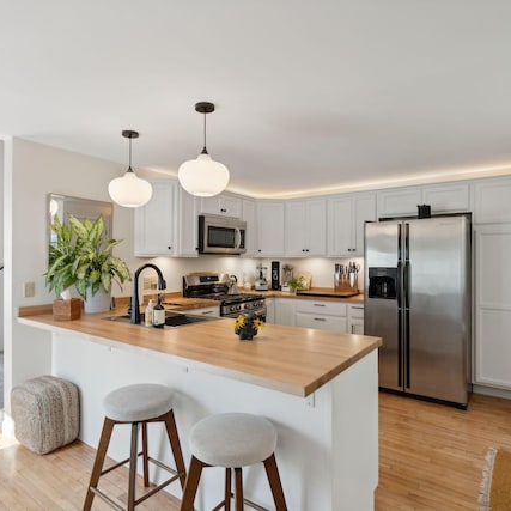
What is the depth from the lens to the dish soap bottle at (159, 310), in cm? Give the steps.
Opposite edges: (159, 294), (159, 327)
Actual size parallel to the image plane ~ 21.9 cm
Size in the image = 327 - 294 = 33 px
Focal length ~ 360 px
Distance = focal length * actual size / size in the image = 360 * 21.9 / 33 = 238.9 cm
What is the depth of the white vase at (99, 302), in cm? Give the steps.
Opposite edges: (84, 300), (111, 300)
Actual size parallel to the image plane ~ 22.8 cm
Size in the image = 111 - 84 = 27 px
Distance = focal length * actual size / size in the image = 360 * 22.8 / 27 = 304.0 cm
